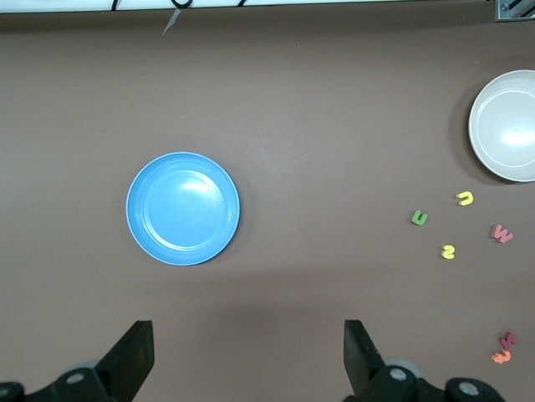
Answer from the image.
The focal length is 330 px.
**Where is the blue plate @ x=182, y=200 relative to my fingertips, in my own frame? Report lengths in cm. Positive means left and up and forward.**
(14.6, 3.3, 41.8)

